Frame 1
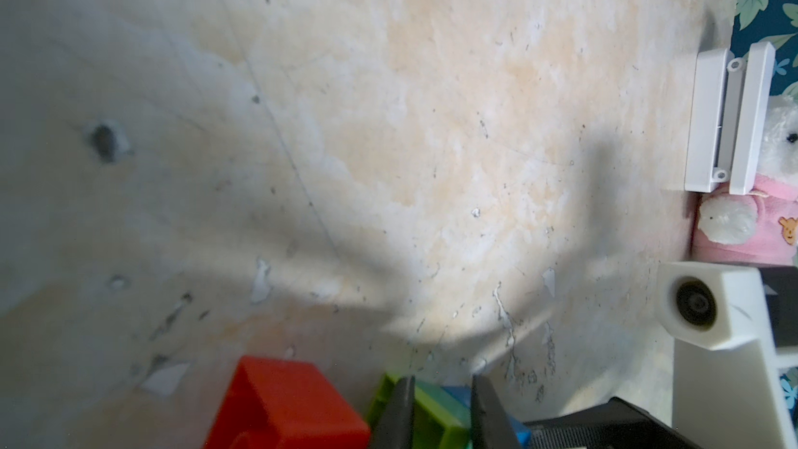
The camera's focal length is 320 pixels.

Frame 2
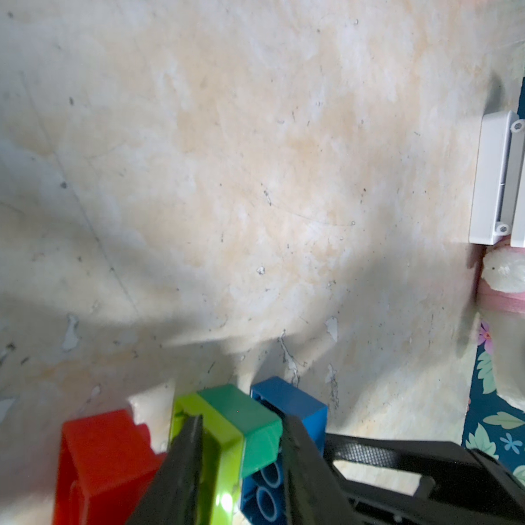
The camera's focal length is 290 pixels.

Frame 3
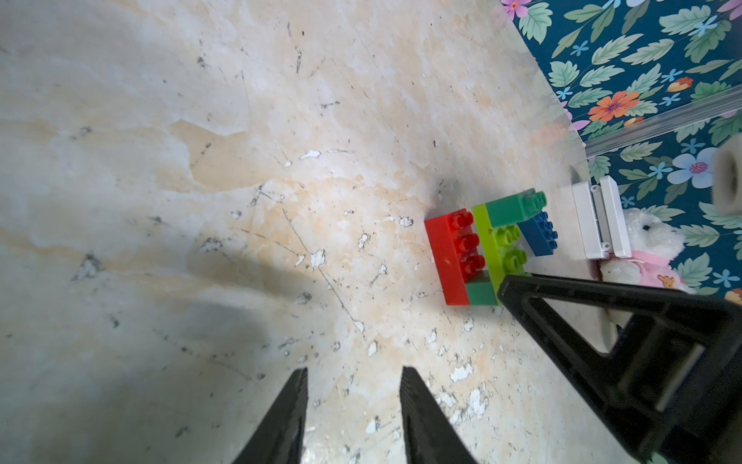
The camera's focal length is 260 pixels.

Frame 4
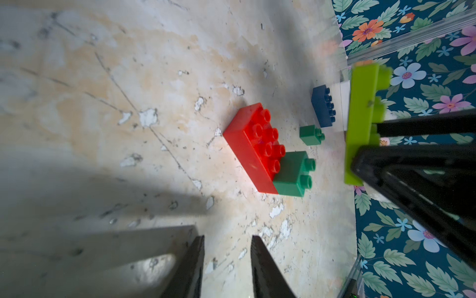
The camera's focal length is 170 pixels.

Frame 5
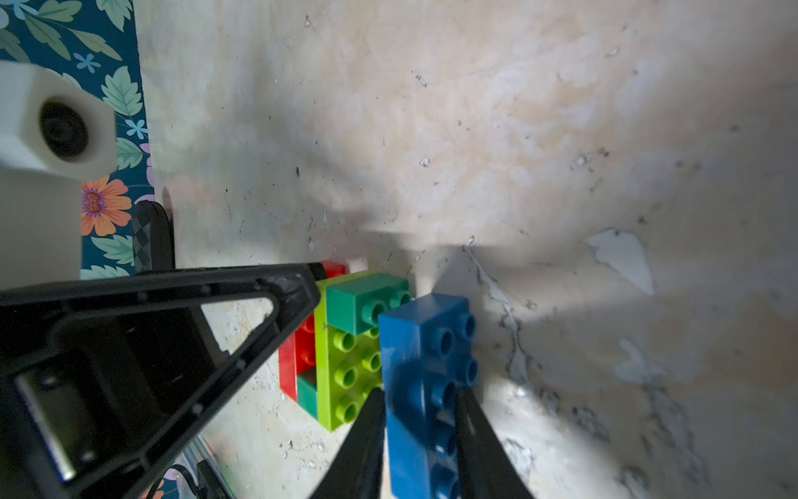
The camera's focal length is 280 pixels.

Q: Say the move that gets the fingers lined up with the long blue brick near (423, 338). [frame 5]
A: right by 0.3 cm and up by 2.5 cm
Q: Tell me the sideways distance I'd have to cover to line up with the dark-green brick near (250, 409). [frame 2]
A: right by 0.2 cm
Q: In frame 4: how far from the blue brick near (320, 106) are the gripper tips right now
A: around 26.8 cm
